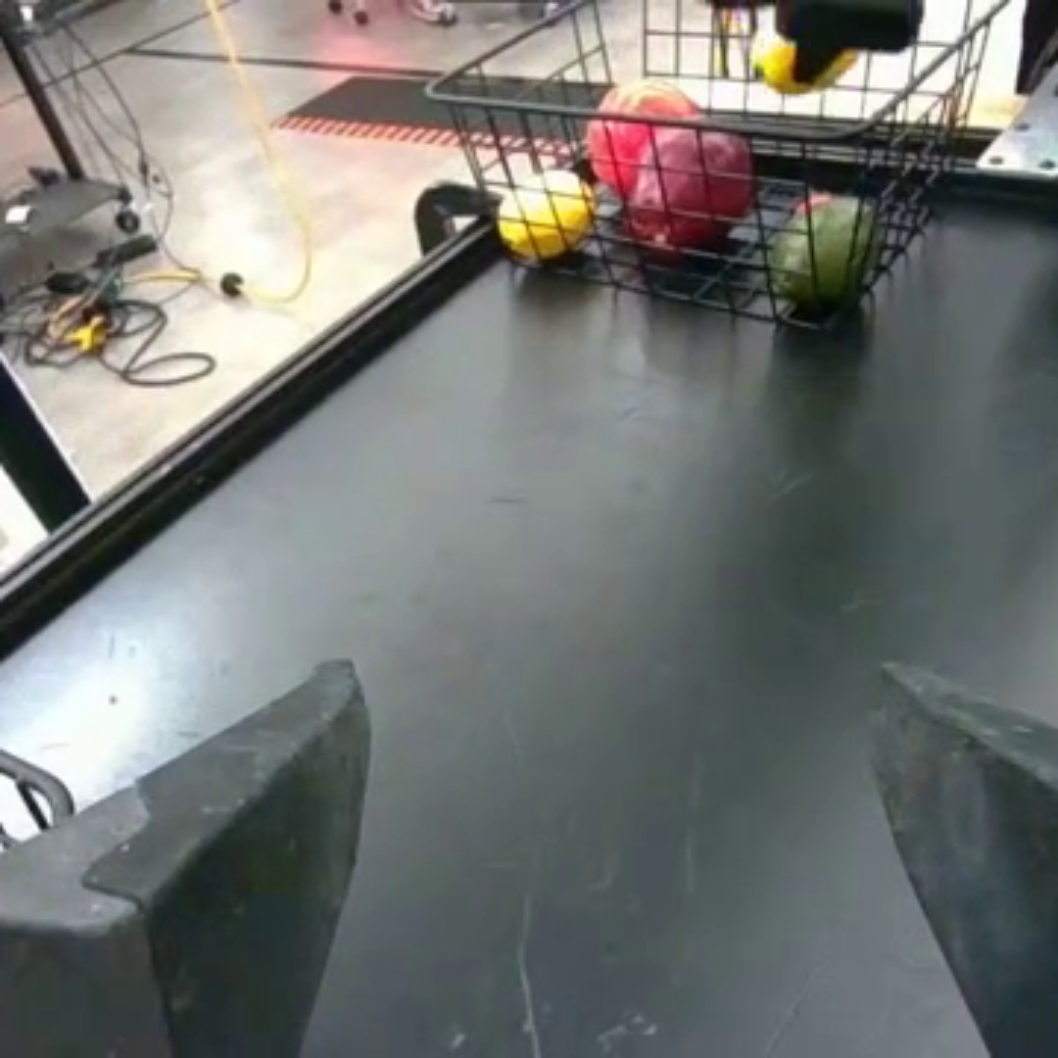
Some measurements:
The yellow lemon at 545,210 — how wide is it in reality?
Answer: Roughly 6.1 cm.
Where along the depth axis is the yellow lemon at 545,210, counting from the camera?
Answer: Approximately 62.2 cm.
